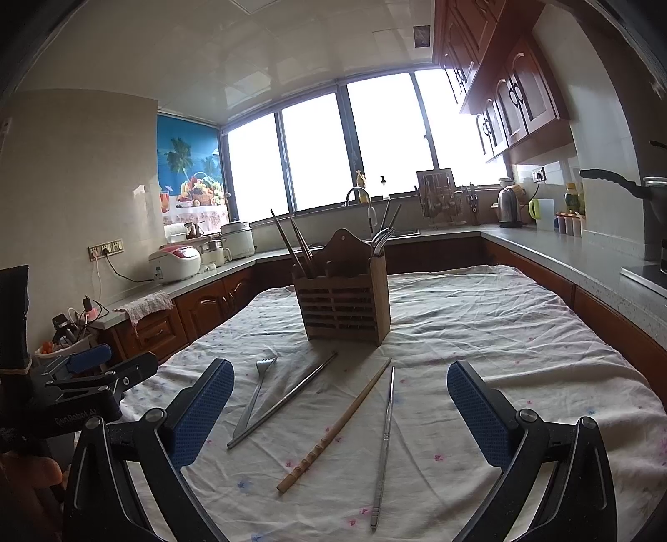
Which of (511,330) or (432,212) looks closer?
(511,330)

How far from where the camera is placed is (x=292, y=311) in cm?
59.7

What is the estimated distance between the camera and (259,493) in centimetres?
15.1

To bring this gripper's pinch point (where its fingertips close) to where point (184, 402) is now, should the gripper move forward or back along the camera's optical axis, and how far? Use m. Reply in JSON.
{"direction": "back", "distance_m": 0.057}

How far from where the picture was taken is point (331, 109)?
1.80 meters

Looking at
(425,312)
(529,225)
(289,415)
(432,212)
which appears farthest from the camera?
(432,212)

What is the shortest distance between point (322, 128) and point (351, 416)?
219.0 cm

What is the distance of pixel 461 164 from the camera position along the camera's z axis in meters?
1.63

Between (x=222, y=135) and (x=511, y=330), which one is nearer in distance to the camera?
(x=511, y=330)

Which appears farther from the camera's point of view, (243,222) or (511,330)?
(243,222)

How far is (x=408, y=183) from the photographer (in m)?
1.79

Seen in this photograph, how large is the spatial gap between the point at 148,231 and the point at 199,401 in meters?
1.80

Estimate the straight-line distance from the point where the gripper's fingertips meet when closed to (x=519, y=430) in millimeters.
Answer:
93

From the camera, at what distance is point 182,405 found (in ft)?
0.23

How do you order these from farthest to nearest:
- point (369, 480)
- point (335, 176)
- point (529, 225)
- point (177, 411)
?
point (335, 176) > point (529, 225) > point (369, 480) > point (177, 411)

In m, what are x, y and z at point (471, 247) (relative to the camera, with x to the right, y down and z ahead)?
(0.684, -0.194, 1.186)

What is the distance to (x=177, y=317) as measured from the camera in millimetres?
1058

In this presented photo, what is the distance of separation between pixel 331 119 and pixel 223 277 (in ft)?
5.05

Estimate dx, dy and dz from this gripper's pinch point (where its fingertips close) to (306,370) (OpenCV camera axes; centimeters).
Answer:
(-4.5, 8.0, 20.8)

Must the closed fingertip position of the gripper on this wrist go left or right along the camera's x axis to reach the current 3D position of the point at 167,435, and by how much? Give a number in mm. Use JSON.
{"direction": "left", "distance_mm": 55}

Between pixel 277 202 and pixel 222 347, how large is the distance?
195.1cm

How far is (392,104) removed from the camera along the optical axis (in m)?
1.65

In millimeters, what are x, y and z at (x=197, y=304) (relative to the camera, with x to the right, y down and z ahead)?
(-724, 103, 1177)

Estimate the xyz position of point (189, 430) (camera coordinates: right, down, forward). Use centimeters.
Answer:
(-5.1, 4.9, 6.6)

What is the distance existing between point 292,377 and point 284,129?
227.0 centimetres

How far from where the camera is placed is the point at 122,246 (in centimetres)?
114.5

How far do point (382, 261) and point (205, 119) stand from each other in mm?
2501
